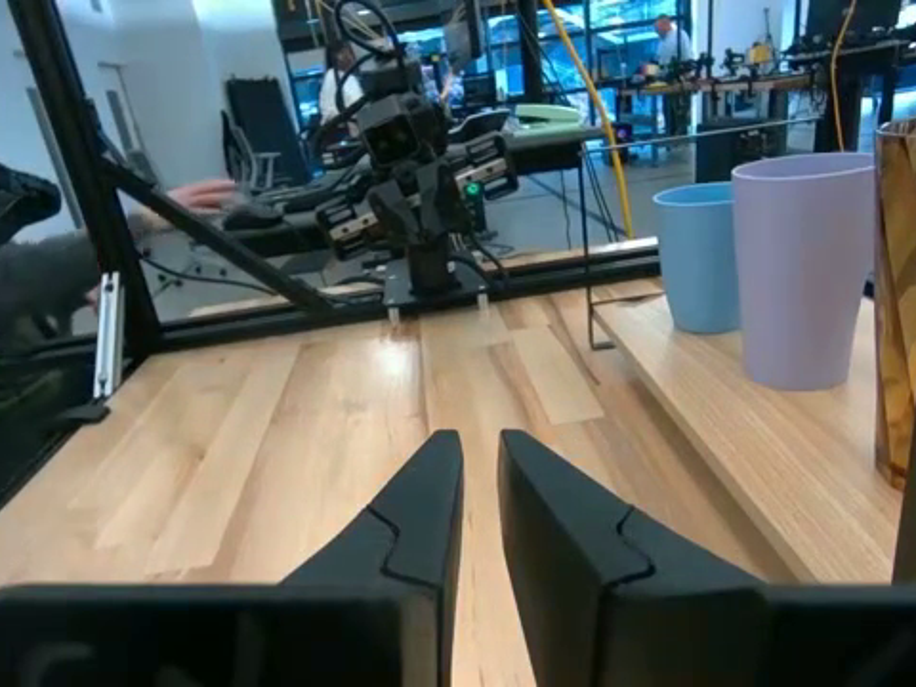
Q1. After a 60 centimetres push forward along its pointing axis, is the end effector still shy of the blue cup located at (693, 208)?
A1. No

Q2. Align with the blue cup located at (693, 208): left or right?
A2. Right

